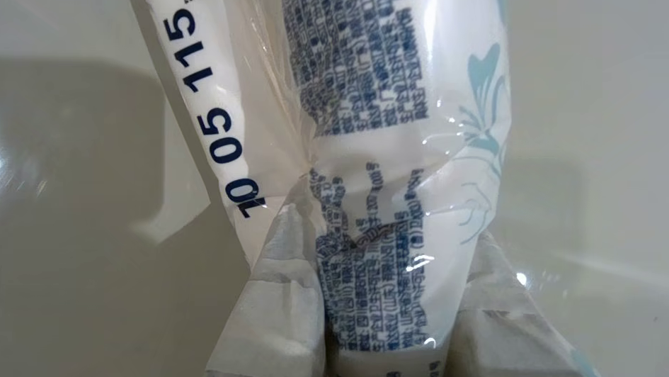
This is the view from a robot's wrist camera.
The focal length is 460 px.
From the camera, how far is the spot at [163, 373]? 11.9 inches
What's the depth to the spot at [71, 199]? 11.3 inches
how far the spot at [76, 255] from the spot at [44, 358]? 3.0 inches
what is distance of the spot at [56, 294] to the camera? 11.5 inches
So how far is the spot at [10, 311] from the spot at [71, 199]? 3.4 inches
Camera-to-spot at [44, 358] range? 11.7 inches
